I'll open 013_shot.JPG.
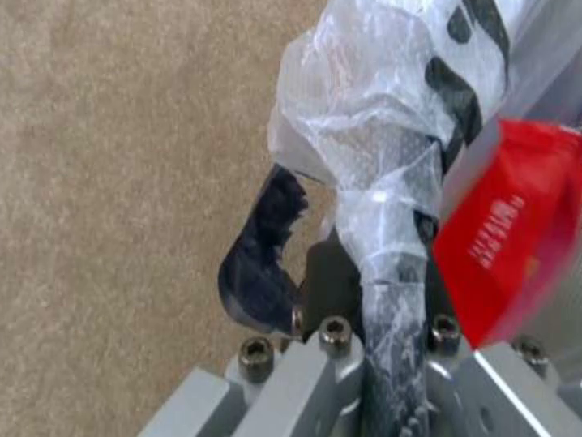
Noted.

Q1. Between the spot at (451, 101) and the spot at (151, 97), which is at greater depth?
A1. spot at (151, 97)

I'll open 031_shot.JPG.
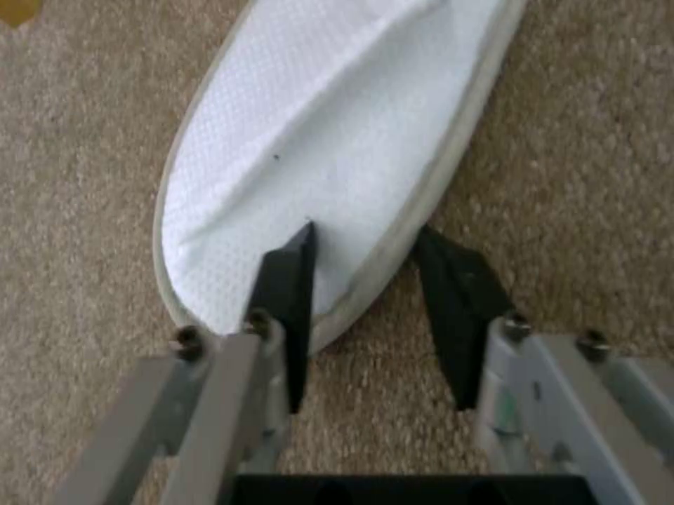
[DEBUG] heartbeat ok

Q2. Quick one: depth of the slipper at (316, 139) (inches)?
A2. 5.2

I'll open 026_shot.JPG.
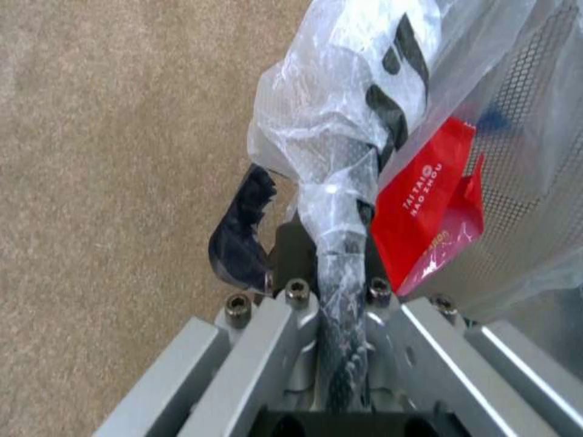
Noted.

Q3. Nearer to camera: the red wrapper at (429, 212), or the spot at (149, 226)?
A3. red wrapper at (429, 212)

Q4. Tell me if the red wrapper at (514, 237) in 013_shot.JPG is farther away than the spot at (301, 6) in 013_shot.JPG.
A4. No.

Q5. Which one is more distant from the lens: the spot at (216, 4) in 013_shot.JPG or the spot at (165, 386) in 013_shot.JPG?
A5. spot at (216, 4) in 013_shot.JPG

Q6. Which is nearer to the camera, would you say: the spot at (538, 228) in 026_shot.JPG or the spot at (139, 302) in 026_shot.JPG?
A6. spot at (538, 228) in 026_shot.JPG

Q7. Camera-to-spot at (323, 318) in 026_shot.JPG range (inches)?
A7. 4.0

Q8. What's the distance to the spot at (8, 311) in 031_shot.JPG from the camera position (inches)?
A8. 6.8

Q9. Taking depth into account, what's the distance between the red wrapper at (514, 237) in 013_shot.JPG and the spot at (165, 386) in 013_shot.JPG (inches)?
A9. 12.3

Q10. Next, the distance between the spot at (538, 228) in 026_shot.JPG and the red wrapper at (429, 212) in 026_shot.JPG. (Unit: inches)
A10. 3.0

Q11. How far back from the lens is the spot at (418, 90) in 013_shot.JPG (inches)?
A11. 4.2

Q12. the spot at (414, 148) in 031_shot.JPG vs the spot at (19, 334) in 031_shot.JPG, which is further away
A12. spot at (19, 334) in 031_shot.JPG

